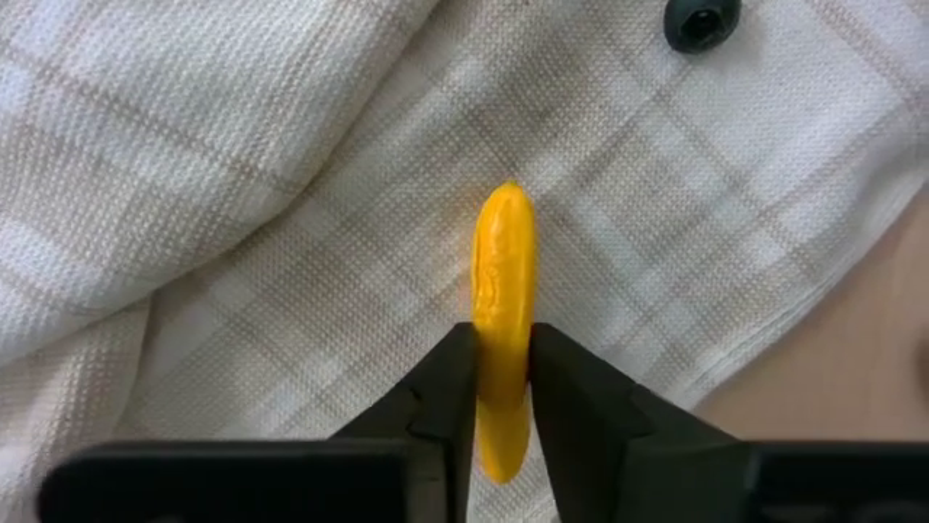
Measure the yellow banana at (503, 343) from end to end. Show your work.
Physical span: about 6.7 cm
Endpoints: (503, 185), (503, 481)
Apparent span = 481 - 185 = 296 px
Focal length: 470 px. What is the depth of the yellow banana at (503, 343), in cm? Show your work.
Distance = focal length * physical span / apparent span = 470 * 6.7 / 296 = 10.6 cm
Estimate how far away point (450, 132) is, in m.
0.10
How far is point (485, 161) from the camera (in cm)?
10.9
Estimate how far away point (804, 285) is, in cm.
11.3
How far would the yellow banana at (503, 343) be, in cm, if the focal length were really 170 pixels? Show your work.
Distance = focal length * physical span / apparent span = 170 * 6.7 / 296 = 3.8 cm
